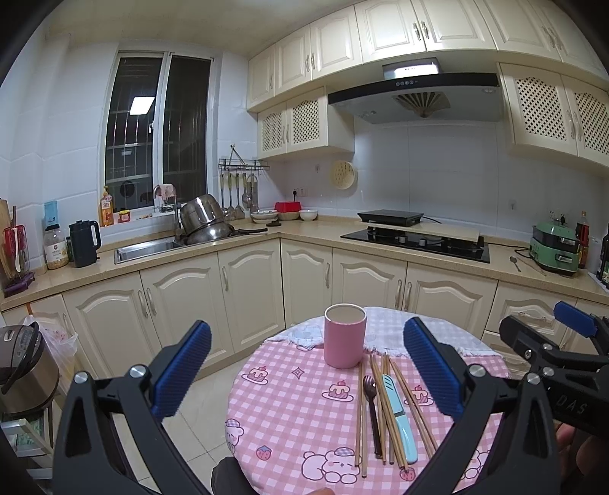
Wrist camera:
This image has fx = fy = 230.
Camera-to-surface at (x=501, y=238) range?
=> 102 centimeters
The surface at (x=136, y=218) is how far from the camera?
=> 130 centimeters
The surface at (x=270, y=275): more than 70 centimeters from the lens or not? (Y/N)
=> Y
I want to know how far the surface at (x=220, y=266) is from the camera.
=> 120 centimeters
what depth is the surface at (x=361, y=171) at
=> 160 centimeters
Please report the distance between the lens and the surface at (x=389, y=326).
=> 56 centimeters
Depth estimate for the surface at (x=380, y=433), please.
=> 26 centimeters
